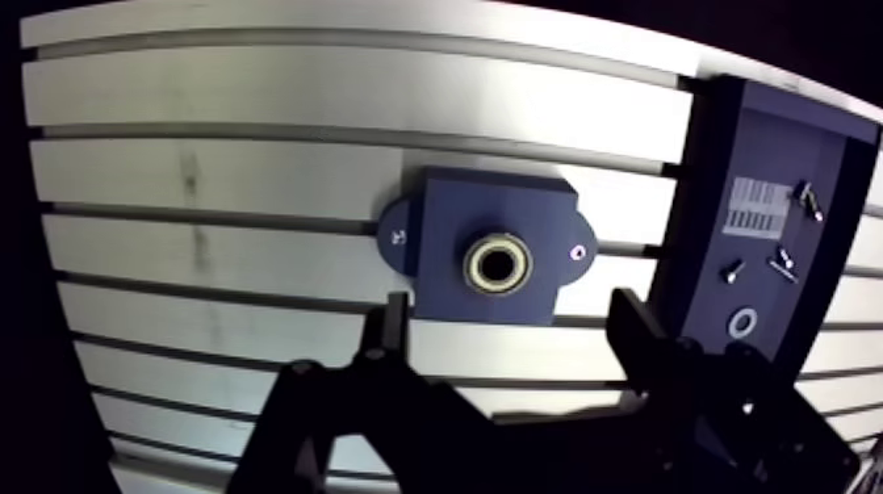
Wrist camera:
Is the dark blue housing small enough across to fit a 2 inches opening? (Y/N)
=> N
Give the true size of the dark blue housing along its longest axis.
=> 4.6 inches
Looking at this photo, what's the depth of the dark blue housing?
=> 9.4 inches
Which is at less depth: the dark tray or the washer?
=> The dark tray
